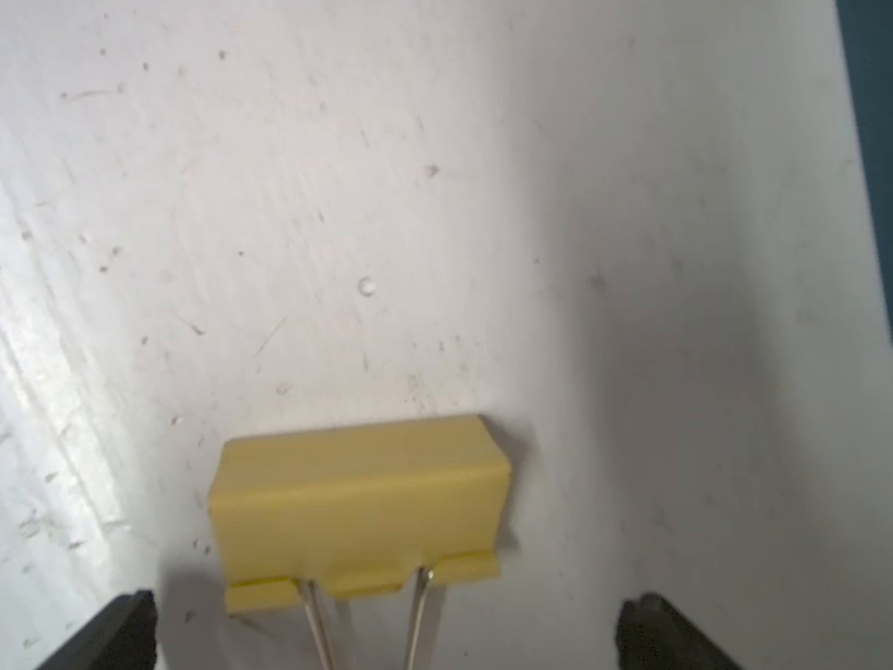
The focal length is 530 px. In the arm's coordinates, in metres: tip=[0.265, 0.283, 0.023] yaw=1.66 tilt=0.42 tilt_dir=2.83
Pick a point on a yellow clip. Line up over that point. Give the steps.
Yellow clip: pixel (356, 506)
Going straight down, the gripper lands at: (377, 585)
Offset right in the image: about -0.006 m
Offset up in the image: about 0.023 m
Image right, in the arm's axes = (cos(yaw), sin(yaw)) = (cos(1.66), sin(1.66)) = (-0.089, 0.996)
Image up, in the arm's axes = (-sin(yaw), cos(yaw)) = (-0.996, -0.089)
Move = offset right * image right + offset up * image up = -0.006 * (-0.089, 0.996) + 0.023 * (-0.996, -0.089) = (-0.022, -0.008) m
Goal = tip + move = (0.265, 0.283) + (-0.022, -0.008) = (0.243, 0.275) m
Length of the move = sqrt((-0.022)^2 + (-0.008)^2) = 0.023 m
Already lined up (within 0.02 m)? 0.023 >= 0.02, so no
